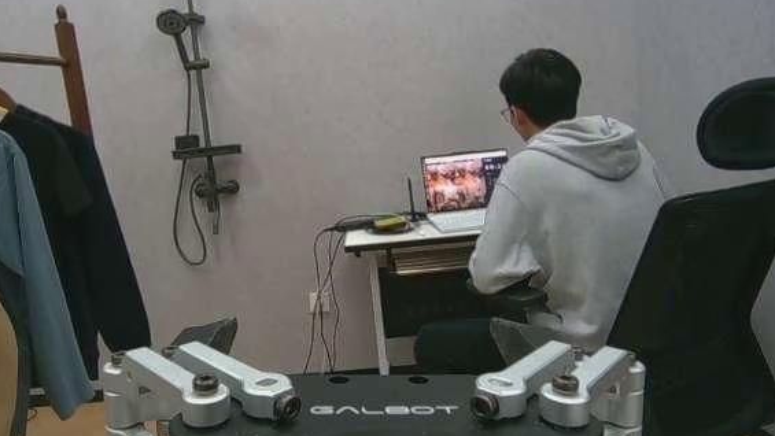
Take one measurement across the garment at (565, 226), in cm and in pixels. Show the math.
Physical size ~ 43.1 cm
Edge pixels: (540, 286), (612, 119)
Size in the image = sqrt((612 - 540)**2 + (286 - 119)**2) = 182 px
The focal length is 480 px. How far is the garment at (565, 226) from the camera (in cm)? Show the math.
Depth = focal length * physical size / size in the image = 480 * 43.1 / 182 = 113.7 cm
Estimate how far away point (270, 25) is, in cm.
199.2
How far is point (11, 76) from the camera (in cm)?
204.0
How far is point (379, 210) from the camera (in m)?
2.056
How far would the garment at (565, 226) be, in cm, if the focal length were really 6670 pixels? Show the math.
Depth = focal length * physical size / size in the image = 6670 * 43.1 / 182 = 1579.5 cm
